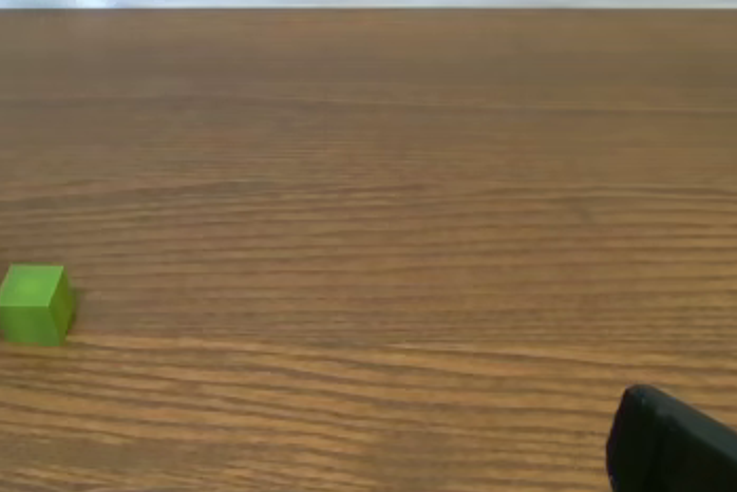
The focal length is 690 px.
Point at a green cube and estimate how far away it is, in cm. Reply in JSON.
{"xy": [34, 307], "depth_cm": 31.4}
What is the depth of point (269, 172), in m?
0.43
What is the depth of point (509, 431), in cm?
27.9
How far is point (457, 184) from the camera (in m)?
0.41
